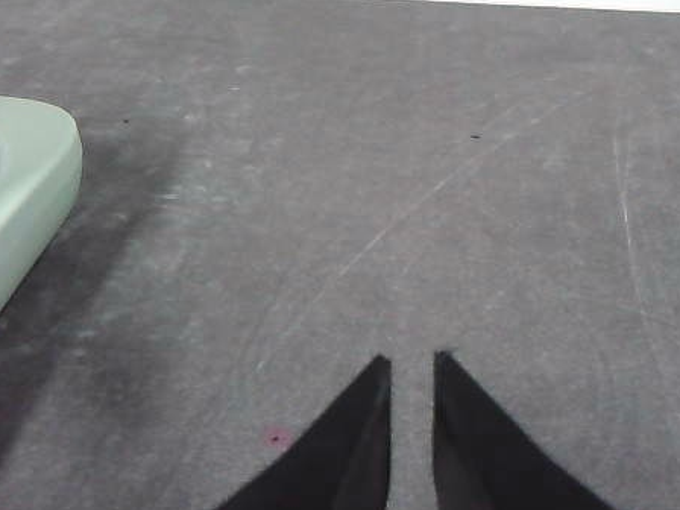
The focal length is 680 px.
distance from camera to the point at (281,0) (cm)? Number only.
65.1
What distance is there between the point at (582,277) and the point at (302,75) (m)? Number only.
0.281
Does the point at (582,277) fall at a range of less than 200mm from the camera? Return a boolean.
False
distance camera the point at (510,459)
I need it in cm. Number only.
8.4
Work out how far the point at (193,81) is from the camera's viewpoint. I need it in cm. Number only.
50.1
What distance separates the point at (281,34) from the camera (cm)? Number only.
58.3
